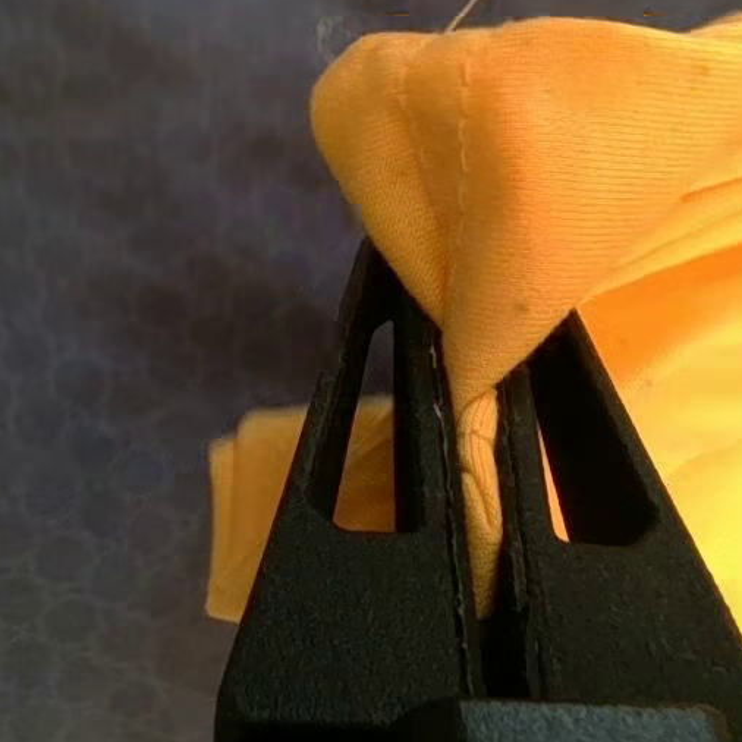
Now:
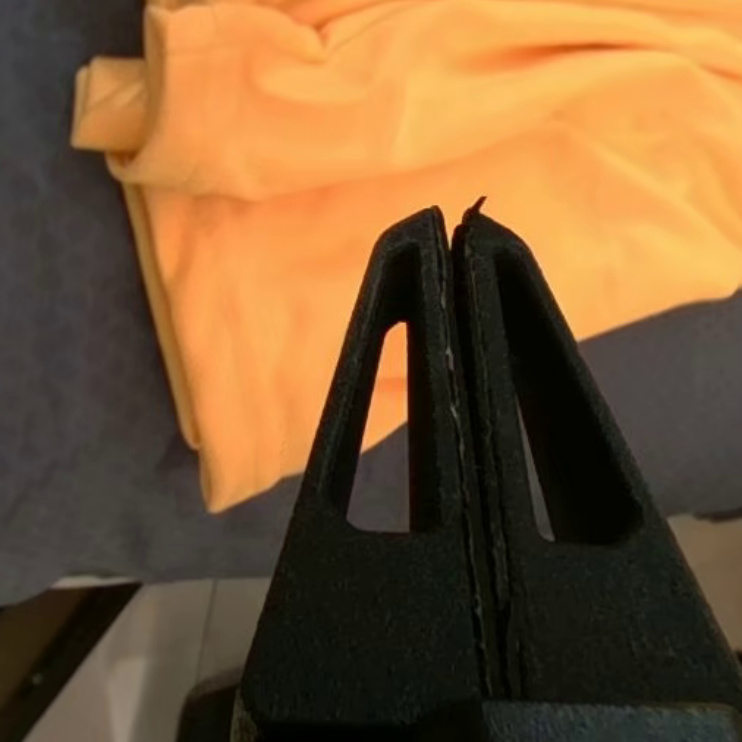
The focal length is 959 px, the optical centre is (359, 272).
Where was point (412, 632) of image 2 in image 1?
on the gripper
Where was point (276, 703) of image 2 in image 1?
on the gripper
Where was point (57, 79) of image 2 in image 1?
[168, 493]
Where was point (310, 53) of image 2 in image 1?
hidden
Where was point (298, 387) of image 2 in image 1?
out of view
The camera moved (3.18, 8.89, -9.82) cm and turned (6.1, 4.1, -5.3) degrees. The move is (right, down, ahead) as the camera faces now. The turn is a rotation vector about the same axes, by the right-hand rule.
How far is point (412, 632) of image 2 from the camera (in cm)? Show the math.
Same point in image 1: it moves with the camera, so can't triangulate
Depth: about 7.7 cm
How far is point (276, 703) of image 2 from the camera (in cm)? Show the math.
Same point in image 1: it moves with the camera, so can't triangulate
Depth: about 7.2 cm
